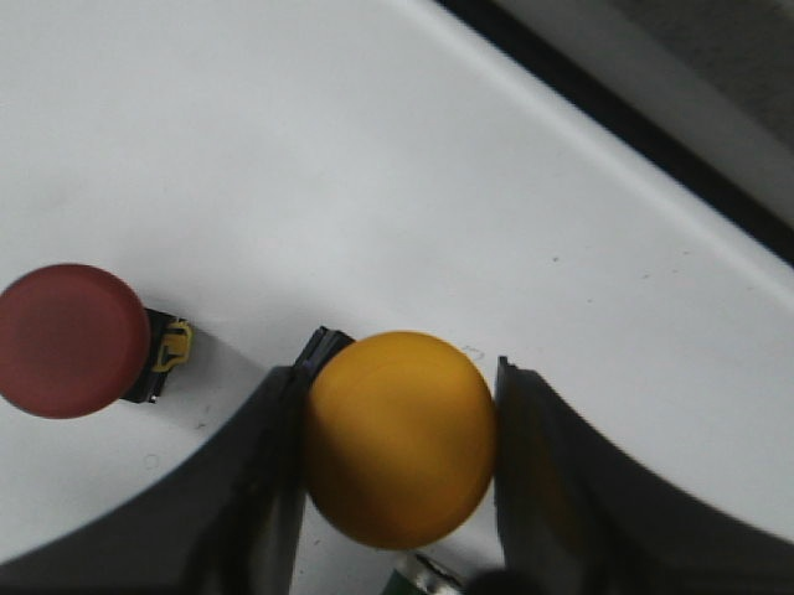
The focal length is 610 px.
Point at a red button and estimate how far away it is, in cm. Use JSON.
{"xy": [72, 321], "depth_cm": 15.0}
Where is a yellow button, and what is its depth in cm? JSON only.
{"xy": [401, 414], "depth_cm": 11.2}
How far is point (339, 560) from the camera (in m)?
0.23
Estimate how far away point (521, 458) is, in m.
0.10
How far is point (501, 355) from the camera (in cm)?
25.2
